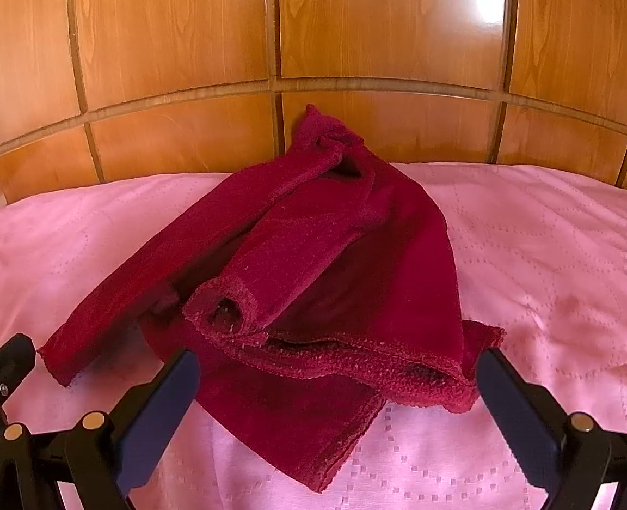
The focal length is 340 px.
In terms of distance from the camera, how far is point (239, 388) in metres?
0.210

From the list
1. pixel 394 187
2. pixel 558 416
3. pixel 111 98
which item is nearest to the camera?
pixel 558 416

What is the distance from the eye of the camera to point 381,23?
42.3cm

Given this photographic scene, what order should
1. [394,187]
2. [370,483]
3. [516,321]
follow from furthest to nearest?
[394,187] → [516,321] → [370,483]

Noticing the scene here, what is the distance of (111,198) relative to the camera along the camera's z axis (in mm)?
482

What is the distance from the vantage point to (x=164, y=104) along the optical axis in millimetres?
515

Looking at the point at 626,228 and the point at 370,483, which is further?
the point at 626,228

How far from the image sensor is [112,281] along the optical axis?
27.9 cm

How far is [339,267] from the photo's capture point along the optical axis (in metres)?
0.286

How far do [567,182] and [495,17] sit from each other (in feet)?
1.052

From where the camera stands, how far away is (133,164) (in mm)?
580

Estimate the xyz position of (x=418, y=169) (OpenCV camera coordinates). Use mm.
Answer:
(163, -136, 503)

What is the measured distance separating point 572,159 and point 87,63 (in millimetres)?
961

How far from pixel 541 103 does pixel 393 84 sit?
28.0 cm

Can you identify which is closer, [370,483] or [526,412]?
[526,412]

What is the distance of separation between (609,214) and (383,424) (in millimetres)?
522

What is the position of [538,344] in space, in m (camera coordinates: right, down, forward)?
(0.188, 0.075, 0.232)

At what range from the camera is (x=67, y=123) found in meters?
0.513

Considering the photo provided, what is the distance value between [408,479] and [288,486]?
0.072 meters

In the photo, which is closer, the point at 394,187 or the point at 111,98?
the point at 394,187

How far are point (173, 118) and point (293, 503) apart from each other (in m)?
0.586

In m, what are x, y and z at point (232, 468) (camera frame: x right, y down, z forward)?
(-0.052, 0.132, 0.175)

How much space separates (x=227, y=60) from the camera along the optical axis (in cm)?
47.3
